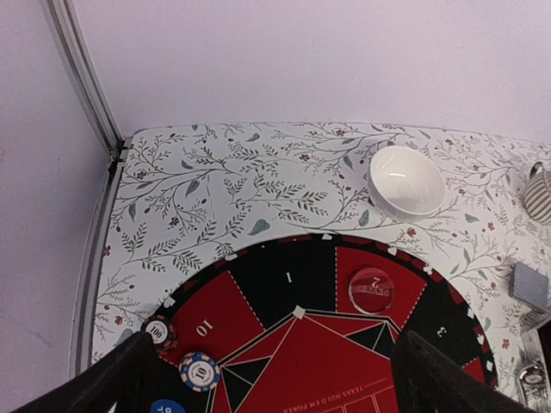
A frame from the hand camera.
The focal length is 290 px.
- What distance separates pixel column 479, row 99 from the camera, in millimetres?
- 458 mm.
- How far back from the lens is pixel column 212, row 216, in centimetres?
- The camera is 39.4 cm from pixel column 212, row 216.
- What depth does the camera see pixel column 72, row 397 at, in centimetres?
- 4.9 cm from the camera.
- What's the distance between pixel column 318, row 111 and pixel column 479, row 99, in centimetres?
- Best guess: 33.5 cm.
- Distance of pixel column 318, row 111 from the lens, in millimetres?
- The camera is 487 mm from pixel column 318, row 111.
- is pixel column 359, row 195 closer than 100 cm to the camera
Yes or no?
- Yes.
